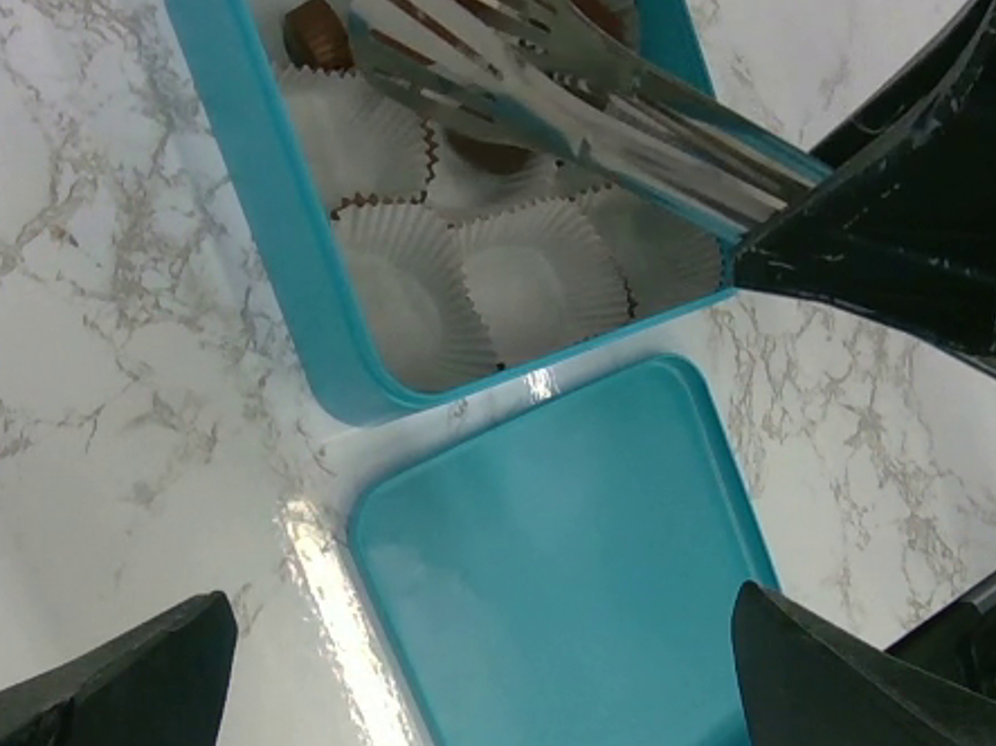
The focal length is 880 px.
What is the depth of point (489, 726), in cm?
35.5
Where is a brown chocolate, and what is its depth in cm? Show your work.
Position in the image: (318, 43)
Opposite edges: (305, 3), (324, 70)
Apparent size = √((324 - 305)² + (70 - 3)²) = 70 px
Actual size ≈ 2.5 cm
Distance = focal length × actual size / apparent size = 880 × 2.5 / 70 = 31.4 cm
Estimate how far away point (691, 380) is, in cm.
41.1
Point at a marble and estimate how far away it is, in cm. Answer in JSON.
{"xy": [41, 428], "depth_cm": 28.3}
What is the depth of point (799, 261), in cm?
24.8
